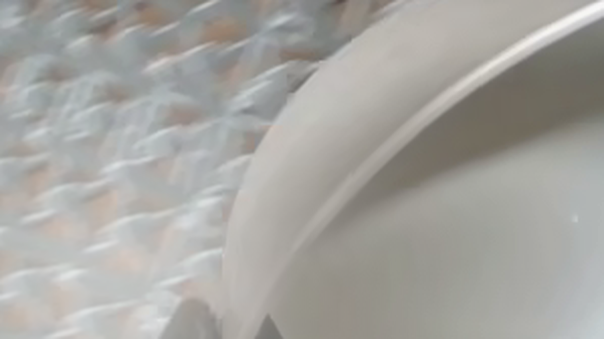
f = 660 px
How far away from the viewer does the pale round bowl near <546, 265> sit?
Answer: roughly 5.4 in
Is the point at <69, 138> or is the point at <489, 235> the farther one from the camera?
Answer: the point at <69, 138>
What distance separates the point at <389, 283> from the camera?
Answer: roughly 5.2 in
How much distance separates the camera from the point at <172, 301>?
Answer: roughly 13.7 in
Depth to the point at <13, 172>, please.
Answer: roughly 15.4 in
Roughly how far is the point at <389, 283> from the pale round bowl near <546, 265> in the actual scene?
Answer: roughly 1.2 in
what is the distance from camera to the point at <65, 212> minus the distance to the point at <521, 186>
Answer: roughly 9.6 in
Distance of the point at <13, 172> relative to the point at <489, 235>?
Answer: roughly 13.2 in
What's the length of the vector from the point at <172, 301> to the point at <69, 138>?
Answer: roughly 4.7 in
